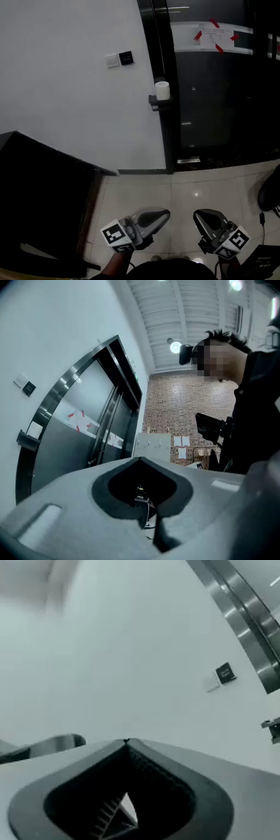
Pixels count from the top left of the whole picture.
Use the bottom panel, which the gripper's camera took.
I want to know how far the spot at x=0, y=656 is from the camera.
3100 millimeters
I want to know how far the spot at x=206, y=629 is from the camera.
987 millimeters
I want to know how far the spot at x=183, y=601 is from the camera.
1104 millimeters
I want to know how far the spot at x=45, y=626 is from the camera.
3773 millimeters
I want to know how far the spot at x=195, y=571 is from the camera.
937 millimeters
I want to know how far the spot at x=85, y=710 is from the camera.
2471 millimeters
